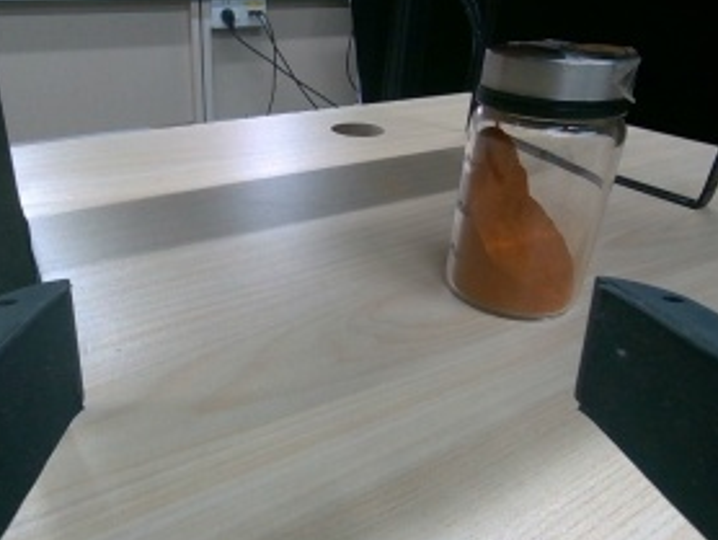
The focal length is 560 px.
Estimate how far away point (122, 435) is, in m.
0.180
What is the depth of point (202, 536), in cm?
14.8
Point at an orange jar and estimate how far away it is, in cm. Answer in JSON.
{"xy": [538, 182], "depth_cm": 21.6}
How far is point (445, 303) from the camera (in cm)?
25.2
